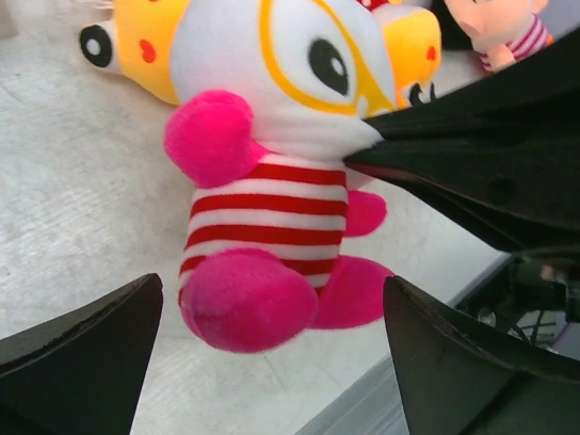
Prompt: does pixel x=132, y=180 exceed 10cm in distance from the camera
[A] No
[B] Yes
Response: [B] Yes

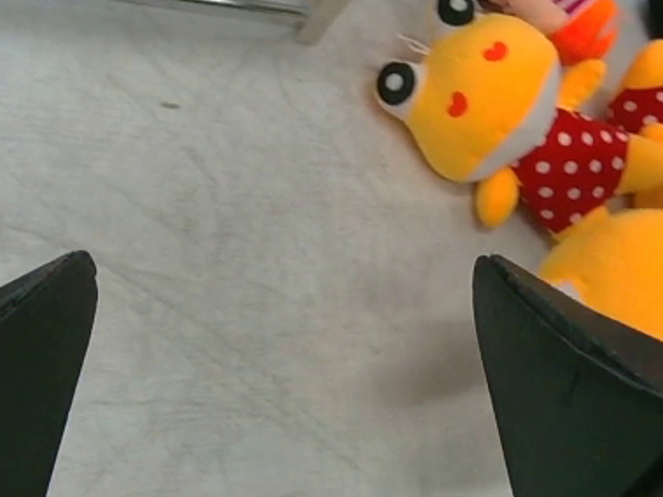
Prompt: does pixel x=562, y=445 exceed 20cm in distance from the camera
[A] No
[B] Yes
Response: [A] No

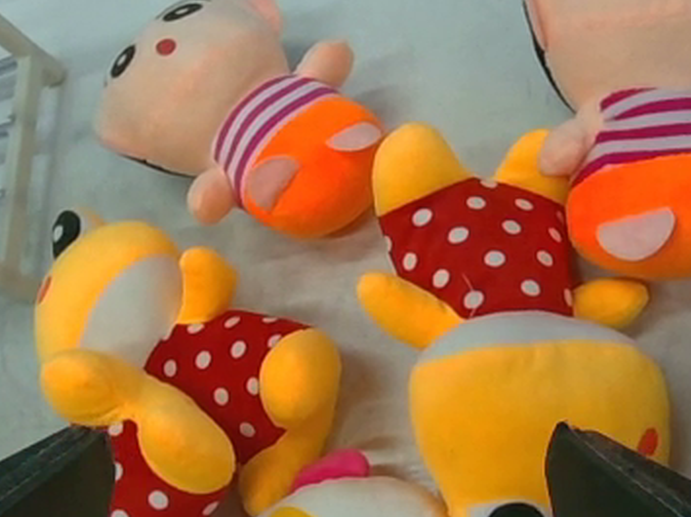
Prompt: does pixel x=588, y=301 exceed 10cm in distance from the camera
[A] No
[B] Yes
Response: [B] Yes

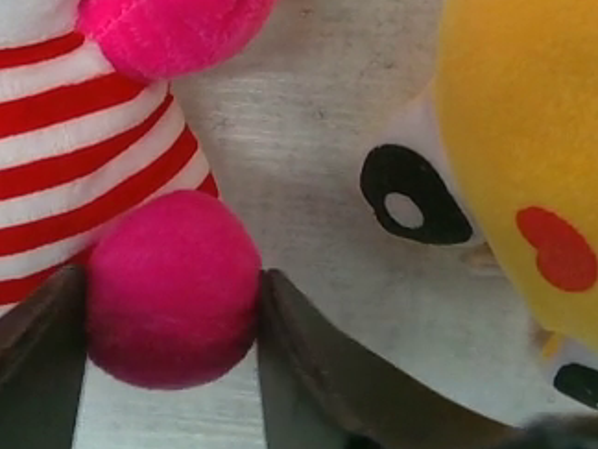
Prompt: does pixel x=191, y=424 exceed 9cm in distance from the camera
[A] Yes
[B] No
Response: [A] Yes

